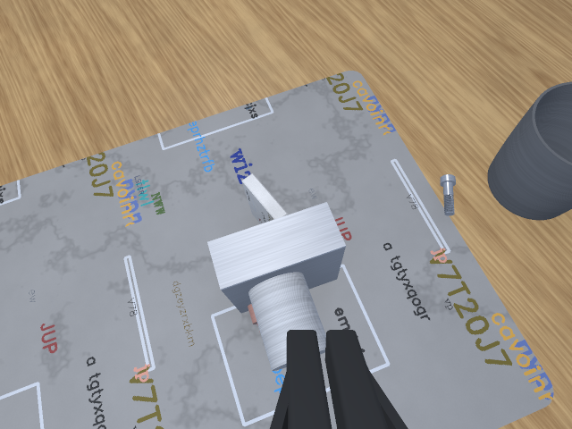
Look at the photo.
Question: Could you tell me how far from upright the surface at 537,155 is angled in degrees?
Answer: 0

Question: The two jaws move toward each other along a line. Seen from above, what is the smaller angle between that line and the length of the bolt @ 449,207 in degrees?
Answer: 83

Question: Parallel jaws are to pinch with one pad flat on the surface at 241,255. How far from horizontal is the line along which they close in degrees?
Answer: 90

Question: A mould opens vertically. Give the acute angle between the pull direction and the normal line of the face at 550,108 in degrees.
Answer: 89

